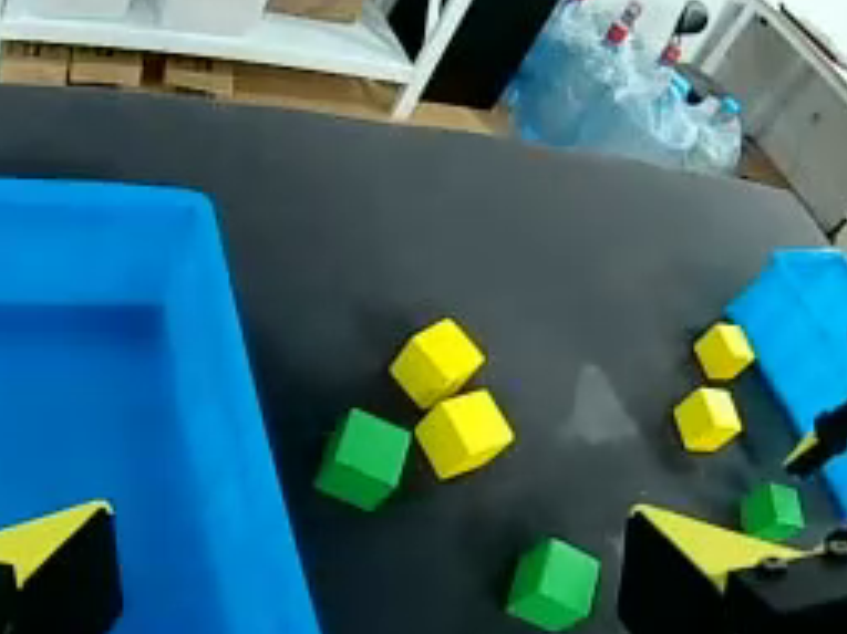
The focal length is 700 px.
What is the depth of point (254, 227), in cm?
39.3
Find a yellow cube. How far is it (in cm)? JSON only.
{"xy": [443, 360], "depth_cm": 34.4}
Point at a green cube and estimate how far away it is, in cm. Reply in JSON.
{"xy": [553, 579], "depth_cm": 27.9}
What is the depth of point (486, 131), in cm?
201.4
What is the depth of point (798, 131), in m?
2.69
